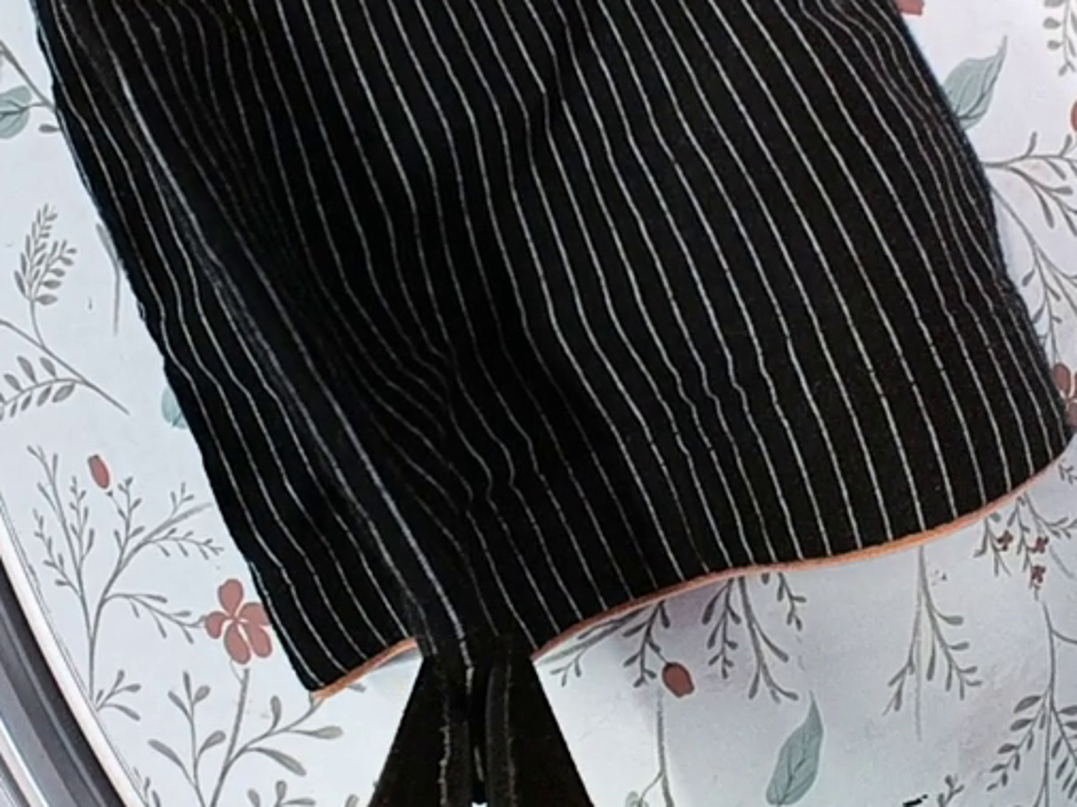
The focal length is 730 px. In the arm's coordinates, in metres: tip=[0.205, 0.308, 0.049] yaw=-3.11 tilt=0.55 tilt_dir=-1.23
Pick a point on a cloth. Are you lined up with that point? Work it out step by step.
Cloth: pixel (554, 231)
Spot straight below the gripper: (504, 627)
Gap right in the picture ~ 0.010 m
Gap up in the picture ~ 0.069 m
Picture right, in the arm's axes = (cos(yaw), sin(yaw)) = (cos(-3.11), sin(-3.11)) = (-1.000, -0.032)
Picture up, in the arm's axes = (-sin(yaw), cos(yaw)) = (0.032, -1.000)
Move = gap right * picture right + gap up * picture up = 0.010 * (-1.000, -0.032) + 0.069 * (0.032, -1.000) = (-0.008, -0.069) m
Goal = tip + move = (0.205, 0.308) + (-0.008, -0.069) = (0.197, 0.239) m
Length of the move = sqrt((-0.008)**2 + (-0.069)**2) = 0.069 m
Lined up (within 0.02 m)? 0.069 >= 0.02, so no
